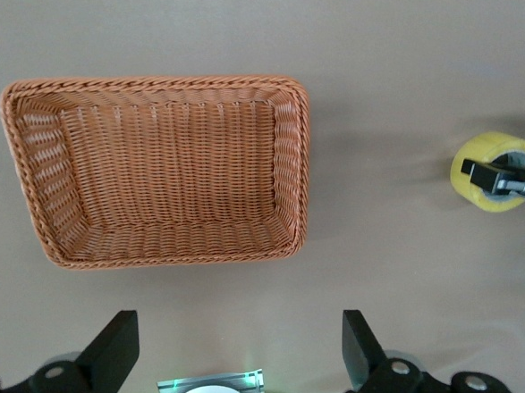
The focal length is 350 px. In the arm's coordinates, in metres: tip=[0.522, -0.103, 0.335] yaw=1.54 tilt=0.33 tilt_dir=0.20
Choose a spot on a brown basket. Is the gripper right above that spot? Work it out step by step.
Brown basket: pixel (300, 174)
Spot straight below the gripper: (234, 136)
Gap right in the picture ~ 0.080 m
Gap up in the picture ~ -0.038 m
Picture right, in the arm's axes = (cos(yaw), sin(yaw)) = (cos(1.54), sin(1.54)) = (0.031, 1.000)
Picture up, in the arm's axes = (-sin(yaw), cos(yaw)) = (-1.000, 0.031)
Move = gap right * picture right + gap up * picture up = 0.080 * (0.031, 1.000) + (-0.038) * (-1.000, 0.031) = (0.040, 0.079) m
Target = tip + move = (0.522, -0.103) + (0.040, 0.079) = (0.562, -0.024) m
Length of the move = sqrt(0.040**2 + 0.079**2) = 0.089 m
Lined up (within 0.02 m)? 0.089 >= 0.02, so no
